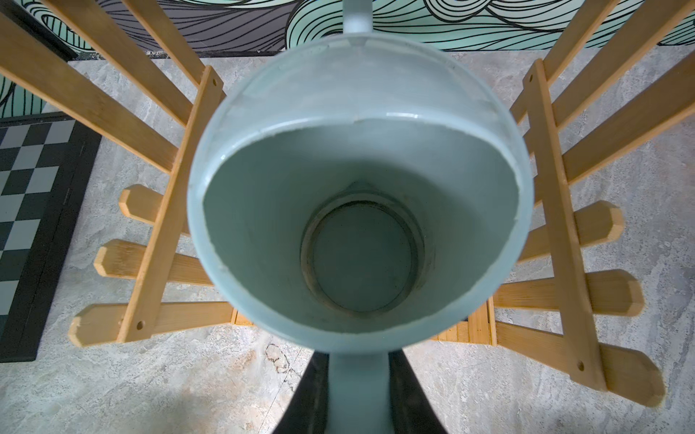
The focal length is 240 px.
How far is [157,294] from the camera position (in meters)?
0.175

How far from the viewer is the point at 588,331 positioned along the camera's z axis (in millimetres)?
137

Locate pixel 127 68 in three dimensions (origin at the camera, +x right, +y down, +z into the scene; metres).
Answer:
(-0.147, -0.088, 0.158)

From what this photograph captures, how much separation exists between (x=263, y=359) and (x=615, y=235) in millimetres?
314

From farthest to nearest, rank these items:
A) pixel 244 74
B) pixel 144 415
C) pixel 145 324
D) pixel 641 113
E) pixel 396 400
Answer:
pixel 244 74 > pixel 144 415 > pixel 145 324 > pixel 641 113 > pixel 396 400

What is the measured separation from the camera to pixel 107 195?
342mm

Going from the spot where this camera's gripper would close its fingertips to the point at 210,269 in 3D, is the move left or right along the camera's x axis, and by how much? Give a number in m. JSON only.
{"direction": "left", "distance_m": 0.041}

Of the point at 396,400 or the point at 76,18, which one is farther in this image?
the point at 76,18

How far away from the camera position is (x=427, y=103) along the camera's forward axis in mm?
62

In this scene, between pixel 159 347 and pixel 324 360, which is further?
pixel 159 347

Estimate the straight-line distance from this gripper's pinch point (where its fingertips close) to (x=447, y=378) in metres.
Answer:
0.221

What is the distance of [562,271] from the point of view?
0.516 ft

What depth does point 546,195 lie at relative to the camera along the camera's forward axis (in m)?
0.174

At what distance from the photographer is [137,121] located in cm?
15.6

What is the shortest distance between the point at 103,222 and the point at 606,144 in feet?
1.708

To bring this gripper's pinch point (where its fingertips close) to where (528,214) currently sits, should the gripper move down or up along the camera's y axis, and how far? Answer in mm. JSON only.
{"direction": "up", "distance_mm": 51}

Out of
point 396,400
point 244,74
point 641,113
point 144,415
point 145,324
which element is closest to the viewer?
point 396,400

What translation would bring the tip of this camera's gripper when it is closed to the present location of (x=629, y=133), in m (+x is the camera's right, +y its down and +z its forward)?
(0.139, -0.089, 0.028)

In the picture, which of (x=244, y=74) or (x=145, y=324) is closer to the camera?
(x=145, y=324)

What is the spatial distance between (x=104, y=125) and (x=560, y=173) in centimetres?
28.1

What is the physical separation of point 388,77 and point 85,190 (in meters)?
0.482

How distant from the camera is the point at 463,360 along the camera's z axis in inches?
10.32

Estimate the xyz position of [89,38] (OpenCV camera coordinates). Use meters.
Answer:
(-0.150, -0.092, 0.138)

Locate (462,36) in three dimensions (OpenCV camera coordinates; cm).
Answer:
(17.2, -26.2, 38.5)

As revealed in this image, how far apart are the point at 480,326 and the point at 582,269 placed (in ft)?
0.437

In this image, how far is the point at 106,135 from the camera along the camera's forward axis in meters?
0.141

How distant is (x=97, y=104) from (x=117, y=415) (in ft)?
1.034
